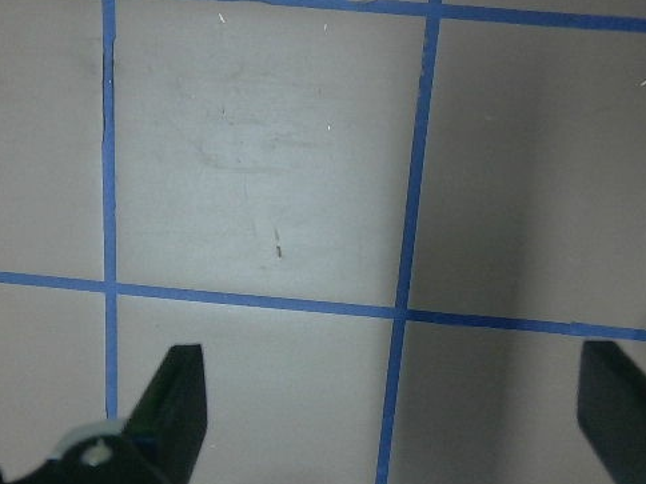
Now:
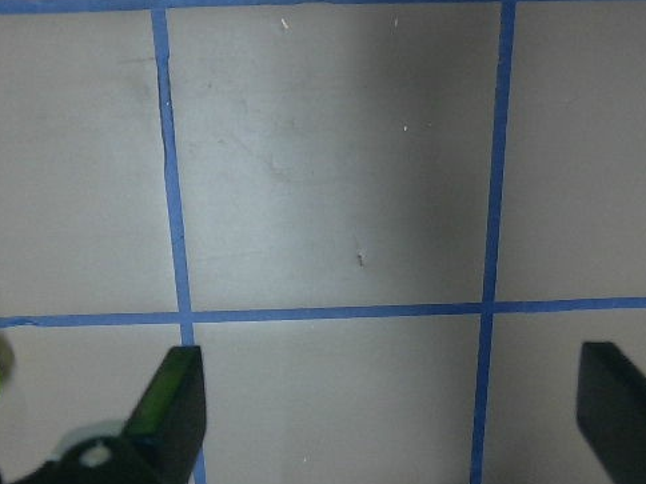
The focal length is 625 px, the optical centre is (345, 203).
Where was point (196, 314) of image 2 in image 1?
[121, 285]
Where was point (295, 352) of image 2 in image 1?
[211, 335]
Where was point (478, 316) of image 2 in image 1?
[391, 321]
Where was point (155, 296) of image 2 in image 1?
[84, 263]
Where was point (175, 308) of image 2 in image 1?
[101, 277]
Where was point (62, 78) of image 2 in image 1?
[17, 49]
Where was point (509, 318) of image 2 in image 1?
[421, 327]
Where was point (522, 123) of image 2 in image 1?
[442, 134]
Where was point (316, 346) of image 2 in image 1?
[232, 331]
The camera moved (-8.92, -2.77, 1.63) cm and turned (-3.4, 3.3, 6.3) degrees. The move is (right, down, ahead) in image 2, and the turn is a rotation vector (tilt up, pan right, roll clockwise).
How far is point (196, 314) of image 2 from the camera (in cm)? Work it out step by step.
In image 1: (121, 285)
Lens distortion: small
Corrected for the turn = (121, 285) rotated by (3.4, -3.3, -6.3) degrees = (90, 275)
Shift in x = 90 - 196 = -106 px
Pixels from centre = 90 - 345 = -255 px
Depth = (focal length * move right - pixels from centre * move ahead) / shift = (625 * (-8.92) - (-255) * 1.63) / (-106) = (-5575 - (-415.65)) / (-106) = -5159.35 / (-106) = 48.7 cm
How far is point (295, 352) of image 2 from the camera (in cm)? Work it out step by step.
In image 1: (211, 335)
Lens distortion: small
Corrected for the turn = (211, 335) rotated by (3.4, -3.3, -6.3) degrees = (188, 314)
Shift in x = 188 - 295 = -107 px
Pixels from centre = 188 - 345 = -157 px
Depth = (focal length * move right - pixels from centre * move ahead) / shift = (625 * (-8.92) - (-157) * 1.63) / (-107) = (-5575 - (-255.91)) / (-107) = -5319.09 / (-107) = 49.7 cm
